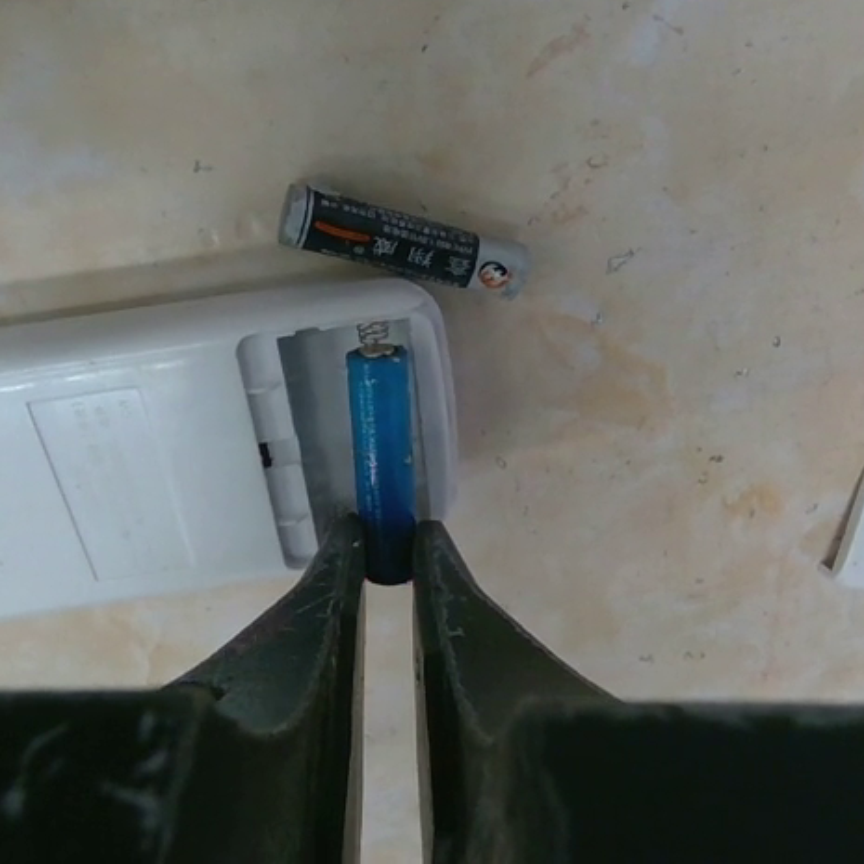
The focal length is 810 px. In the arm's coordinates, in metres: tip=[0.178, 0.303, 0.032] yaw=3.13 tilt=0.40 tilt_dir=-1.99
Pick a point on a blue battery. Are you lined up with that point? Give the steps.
Blue battery: at (379, 363)
Spot straight below the gripper: (381, 478)
Gap right in the picture ~ -0.002 m
Gap up in the picture ~ 0.037 m
Picture right, in the arm's axes = (cos(yaw), sin(yaw)) = (cos(3.13), sin(3.13)) = (-1.000, 0.012)
Picture up, in the arm's axes = (-sin(yaw), cos(yaw)) = (-0.012, -1.000)
Move = gap right * picture right + gap up * picture up = -0.002 * (-1.000, 0.012) + 0.037 * (-0.012, -1.000) = (0.002, -0.037) m
Goal = tip + move = (0.178, 0.303) + (0.002, -0.037) = (0.180, 0.266) m
Length of the move = sqrt(0.002**2 + (-0.037)**2) = 0.037 m
Lined up (within 0.02 m)? 0.037 >= 0.02, so no
